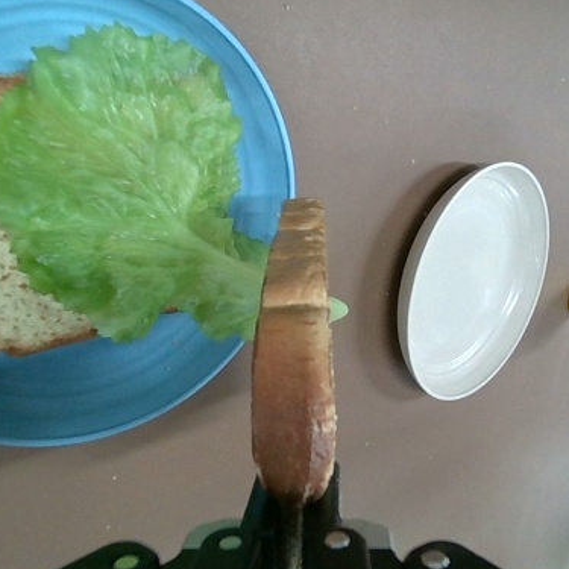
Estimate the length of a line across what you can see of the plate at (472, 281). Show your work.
True size ≈ 19.7 cm
Opposite edges: (434, 395), (511, 163)
Apparent size = sqrt((511 - 434)^2 + (395 - 163)^2) = 244 px
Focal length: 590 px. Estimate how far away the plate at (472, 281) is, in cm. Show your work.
Depth = focal length * true size / apparent size = 590 * 19.7 / 244 = 47.6 cm
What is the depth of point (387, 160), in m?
0.40
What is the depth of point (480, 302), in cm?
52.4
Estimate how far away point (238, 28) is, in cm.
29.5
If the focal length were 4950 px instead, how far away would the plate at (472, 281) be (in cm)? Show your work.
Depth = focal length * true size / apparent size = 4950 * 19.7 / 244 = 399.7 cm
